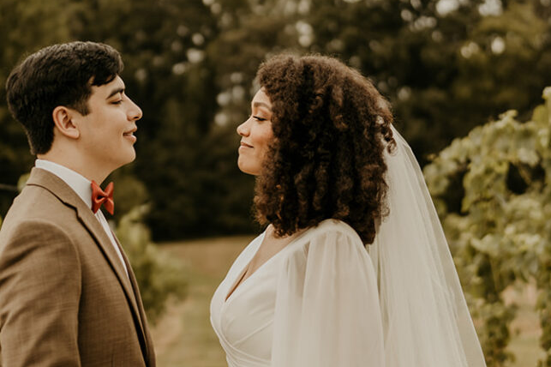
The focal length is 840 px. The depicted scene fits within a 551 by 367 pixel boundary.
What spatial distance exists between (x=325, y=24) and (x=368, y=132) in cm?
2469

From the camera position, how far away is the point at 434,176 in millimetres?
8048

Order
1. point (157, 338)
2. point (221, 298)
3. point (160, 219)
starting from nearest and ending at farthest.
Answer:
point (221, 298)
point (157, 338)
point (160, 219)

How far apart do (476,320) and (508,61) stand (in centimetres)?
1996

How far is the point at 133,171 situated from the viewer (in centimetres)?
1910

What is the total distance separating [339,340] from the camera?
1900mm

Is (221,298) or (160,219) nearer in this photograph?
(221,298)

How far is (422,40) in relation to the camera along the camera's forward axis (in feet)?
85.4

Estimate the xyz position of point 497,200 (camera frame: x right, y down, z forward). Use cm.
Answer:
(167, 12, 663)

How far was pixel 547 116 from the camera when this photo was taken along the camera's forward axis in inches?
192

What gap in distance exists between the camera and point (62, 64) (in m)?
1.95

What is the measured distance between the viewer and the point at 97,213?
204 cm

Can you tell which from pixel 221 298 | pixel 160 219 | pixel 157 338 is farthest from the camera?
pixel 160 219

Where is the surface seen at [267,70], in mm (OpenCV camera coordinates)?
(-22, -288, 2135)

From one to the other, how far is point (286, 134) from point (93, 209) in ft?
1.67

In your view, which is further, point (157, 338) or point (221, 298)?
point (157, 338)

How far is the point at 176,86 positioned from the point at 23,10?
46.9ft

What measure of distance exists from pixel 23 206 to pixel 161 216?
1998 centimetres

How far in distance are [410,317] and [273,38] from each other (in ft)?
78.6

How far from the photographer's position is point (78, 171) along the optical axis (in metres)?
2.00

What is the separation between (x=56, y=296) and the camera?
1703mm

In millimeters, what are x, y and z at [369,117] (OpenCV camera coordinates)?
(225, -161, 2071)

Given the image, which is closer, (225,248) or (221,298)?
(221,298)
